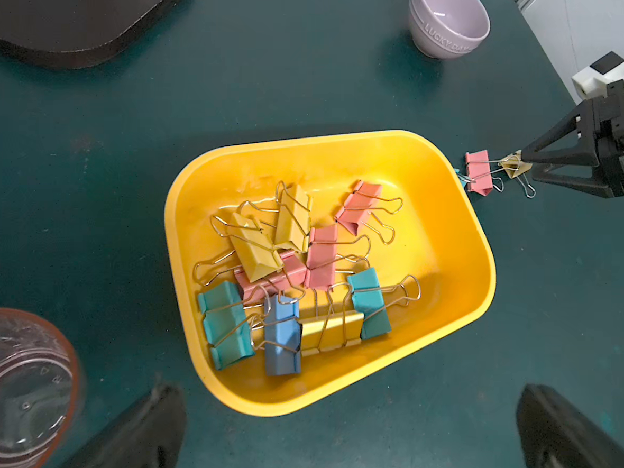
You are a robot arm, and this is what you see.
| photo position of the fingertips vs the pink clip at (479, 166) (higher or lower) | lower |
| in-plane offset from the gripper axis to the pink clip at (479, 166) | right 0.15 metres; down 0.07 metres |
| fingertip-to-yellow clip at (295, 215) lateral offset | left 0.05 metres |
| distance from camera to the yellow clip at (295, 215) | 0.30 metres |
